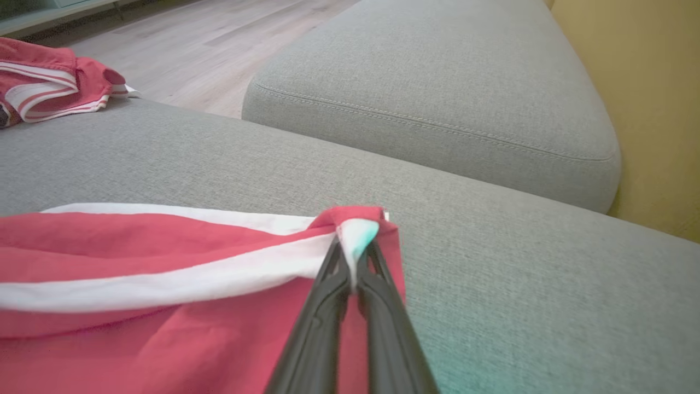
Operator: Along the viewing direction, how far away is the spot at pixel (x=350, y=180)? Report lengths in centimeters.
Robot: 20.0 cm
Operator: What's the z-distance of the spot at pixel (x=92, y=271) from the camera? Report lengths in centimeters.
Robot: 11.3 cm
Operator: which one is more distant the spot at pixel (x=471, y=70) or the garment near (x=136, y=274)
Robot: The spot at pixel (x=471, y=70)
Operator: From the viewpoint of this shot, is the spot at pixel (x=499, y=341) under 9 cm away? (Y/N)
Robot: N
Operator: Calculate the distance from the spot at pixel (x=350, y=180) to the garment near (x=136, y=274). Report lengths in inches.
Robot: 5.4 in
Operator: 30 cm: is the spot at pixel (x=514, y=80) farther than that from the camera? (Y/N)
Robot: Y
